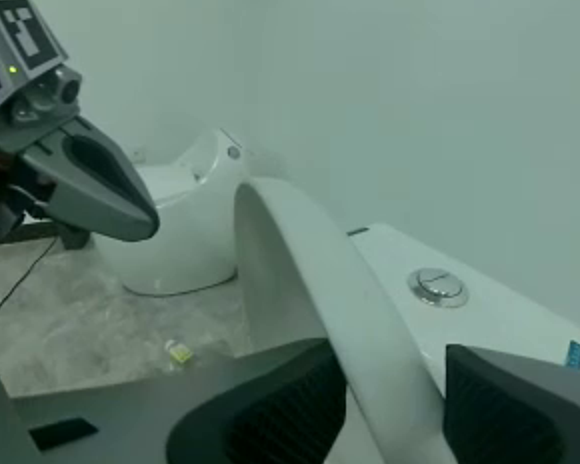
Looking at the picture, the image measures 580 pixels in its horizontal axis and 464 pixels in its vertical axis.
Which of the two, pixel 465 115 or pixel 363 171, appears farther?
pixel 363 171

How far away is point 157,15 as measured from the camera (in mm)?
1298

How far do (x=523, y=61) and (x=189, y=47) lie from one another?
1.54 meters

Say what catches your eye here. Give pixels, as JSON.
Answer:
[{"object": "lid", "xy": [321, 291]}]

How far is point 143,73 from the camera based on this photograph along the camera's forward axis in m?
1.42

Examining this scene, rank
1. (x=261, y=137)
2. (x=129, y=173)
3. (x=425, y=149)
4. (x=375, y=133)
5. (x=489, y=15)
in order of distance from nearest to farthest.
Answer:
1. (x=129, y=173)
2. (x=489, y=15)
3. (x=425, y=149)
4. (x=375, y=133)
5. (x=261, y=137)

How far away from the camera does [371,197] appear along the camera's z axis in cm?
82.7

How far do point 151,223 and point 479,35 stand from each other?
627 millimetres

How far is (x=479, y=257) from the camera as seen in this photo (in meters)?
0.55

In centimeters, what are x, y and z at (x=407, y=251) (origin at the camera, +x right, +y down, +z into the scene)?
(15.6, 2.9, 39.3)

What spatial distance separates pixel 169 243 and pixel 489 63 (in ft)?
3.78

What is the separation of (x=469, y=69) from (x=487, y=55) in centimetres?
4.9

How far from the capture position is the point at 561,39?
302 mm

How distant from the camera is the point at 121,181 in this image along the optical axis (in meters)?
0.26

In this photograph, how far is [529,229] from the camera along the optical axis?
0.44m

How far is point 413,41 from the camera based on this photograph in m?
0.58

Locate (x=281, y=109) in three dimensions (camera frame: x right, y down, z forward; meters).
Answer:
(-0.055, -0.496, 1.215)

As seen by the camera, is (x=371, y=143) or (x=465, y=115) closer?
(x=465, y=115)
